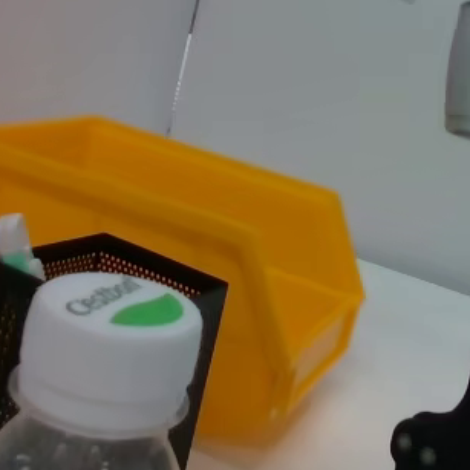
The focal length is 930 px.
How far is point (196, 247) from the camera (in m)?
0.472
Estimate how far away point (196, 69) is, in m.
0.954
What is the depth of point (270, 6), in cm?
92.9
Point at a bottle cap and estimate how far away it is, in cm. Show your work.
Location: (109, 349)
Opposite edges: (23, 340), (193, 366)
Apparent size = sqrt((193 - 23)^2 + (366 - 340)^2) = 172 px
True size: about 3.0 cm
Depth = focal length * true size / apparent size = 930 * 3.0 / 172 = 16.2 cm
